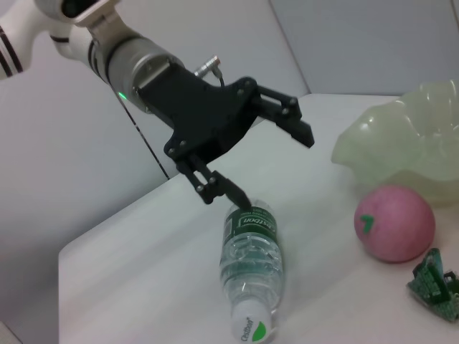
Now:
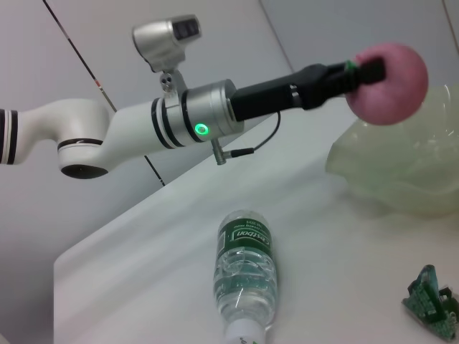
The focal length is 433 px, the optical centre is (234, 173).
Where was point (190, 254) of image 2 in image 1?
[195, 244]
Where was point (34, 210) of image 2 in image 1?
[40, 201]
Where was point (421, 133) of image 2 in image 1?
[426, 126]
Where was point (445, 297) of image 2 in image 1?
[449, 278]
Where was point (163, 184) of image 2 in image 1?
[167, 177]
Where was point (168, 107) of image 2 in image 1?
moved
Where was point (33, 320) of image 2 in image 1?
[37, 311]
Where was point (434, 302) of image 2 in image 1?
[438, 283]
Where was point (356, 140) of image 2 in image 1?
[361, 132]
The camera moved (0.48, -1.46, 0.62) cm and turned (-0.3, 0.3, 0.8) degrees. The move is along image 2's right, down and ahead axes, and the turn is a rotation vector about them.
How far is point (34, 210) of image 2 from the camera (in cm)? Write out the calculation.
Match in image 1: (40, 201)
Lens distortion: small
With the camera's turn undone = (40, 201) rotated by (0.3, -0.3, -0.8) degrees = (38, 202)
Shift in y = 202 − 210 = -8 px, too small to triangulate
Depth by eye ≈ 80.5 cm
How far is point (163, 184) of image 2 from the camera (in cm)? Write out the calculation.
Match in image 1: (167, 177)
Lens distortion: small
With the camera's turn undone = (167, 177) rotated by (0.3, -0.3, -0.8) degrees = (165, 176)
Shift in y = 176 − 184 = -8 px, too small to triangulate
Depth by eye ≈ 92.0 cm
